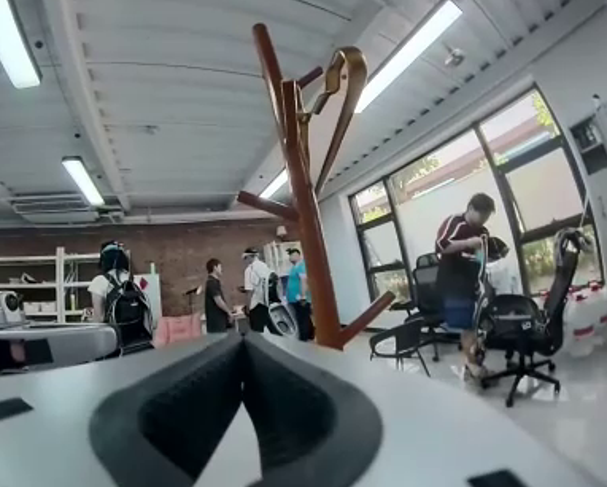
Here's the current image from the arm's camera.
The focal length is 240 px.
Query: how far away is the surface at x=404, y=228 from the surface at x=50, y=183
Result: Approximately 5.41 m.
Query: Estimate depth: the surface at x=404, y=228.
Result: Approximately 3.84 m.
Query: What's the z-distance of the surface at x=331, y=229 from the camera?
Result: Approximately 4.91 m.
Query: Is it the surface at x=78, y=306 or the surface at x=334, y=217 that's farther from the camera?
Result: The surface at x=334, y=217.
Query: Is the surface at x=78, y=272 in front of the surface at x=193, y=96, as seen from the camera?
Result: No.
